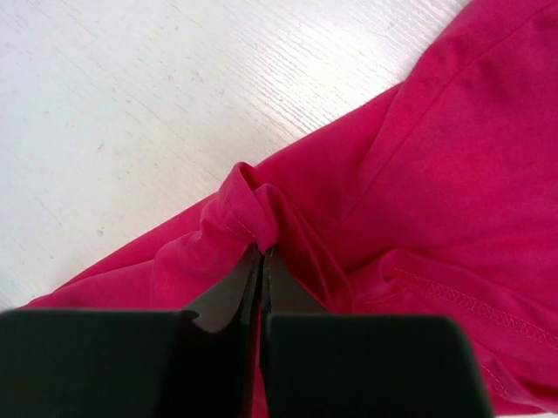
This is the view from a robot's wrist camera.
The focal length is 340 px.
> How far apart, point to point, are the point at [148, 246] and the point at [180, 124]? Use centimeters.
7.6 centimeters or so.
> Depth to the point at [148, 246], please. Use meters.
Around 0.207 meters.
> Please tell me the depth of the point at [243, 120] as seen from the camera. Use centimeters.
Somewhere near 19.3 centimeters.
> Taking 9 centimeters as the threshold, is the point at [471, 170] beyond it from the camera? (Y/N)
Y
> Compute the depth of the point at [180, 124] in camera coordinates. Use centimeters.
About 20.1 centimeters from the camera.
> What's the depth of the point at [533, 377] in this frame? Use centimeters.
16.7 centimeters, roughly.
